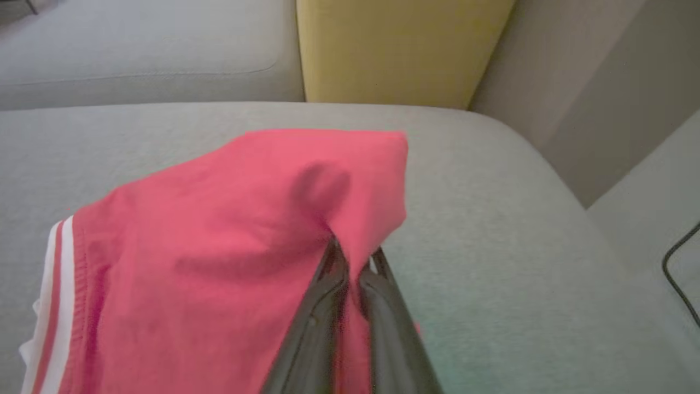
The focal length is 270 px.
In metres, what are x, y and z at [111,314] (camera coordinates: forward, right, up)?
(0.150, -0.137, -0.056)

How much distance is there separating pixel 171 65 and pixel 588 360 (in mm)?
646

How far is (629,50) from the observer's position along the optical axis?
0.906ft

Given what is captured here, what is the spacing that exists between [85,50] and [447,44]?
61.1 cm

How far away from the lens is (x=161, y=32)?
488 millimetres

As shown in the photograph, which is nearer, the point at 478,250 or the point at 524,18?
the point at 478,250

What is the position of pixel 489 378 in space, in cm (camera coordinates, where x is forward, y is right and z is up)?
(16.8, 8.9, -10.2)

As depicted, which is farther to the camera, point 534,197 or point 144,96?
point 144,96

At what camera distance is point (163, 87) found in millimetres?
437

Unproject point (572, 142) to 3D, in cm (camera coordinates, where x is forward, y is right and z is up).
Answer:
(36.4, 31.0, 10.6)

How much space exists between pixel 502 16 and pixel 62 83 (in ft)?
2.287

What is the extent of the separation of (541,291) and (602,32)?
31.2 cm

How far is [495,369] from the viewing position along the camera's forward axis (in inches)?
6.76

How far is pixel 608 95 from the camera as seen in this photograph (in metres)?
0.313

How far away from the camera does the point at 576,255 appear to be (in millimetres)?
241

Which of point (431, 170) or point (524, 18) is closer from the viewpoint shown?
point (431, 170)

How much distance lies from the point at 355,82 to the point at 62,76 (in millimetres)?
481

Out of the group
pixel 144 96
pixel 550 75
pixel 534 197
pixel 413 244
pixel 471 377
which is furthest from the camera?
pixel 144 96

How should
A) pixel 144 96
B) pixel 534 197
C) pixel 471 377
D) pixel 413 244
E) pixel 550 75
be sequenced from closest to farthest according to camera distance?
pixel 471 377, pixel 413 244, pixel 534 197, pixel 550 75, pixel 144 96

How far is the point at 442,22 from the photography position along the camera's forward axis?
14.70 inches

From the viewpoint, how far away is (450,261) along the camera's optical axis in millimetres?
216

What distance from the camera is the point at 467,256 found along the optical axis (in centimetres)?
22.1

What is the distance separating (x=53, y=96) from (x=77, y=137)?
0.862ft
